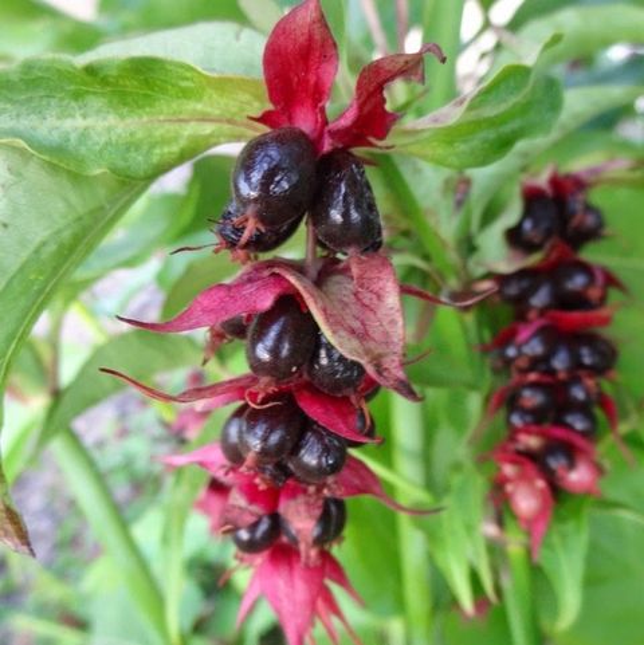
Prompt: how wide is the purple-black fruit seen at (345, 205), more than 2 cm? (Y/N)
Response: N.

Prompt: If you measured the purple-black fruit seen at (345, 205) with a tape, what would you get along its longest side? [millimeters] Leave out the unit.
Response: 11

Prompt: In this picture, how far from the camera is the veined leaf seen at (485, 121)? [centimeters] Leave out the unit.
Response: 15.6

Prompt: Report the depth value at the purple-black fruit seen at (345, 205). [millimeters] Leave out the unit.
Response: 140

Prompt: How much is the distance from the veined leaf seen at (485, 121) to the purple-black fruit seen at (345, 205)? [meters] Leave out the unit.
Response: 0.026

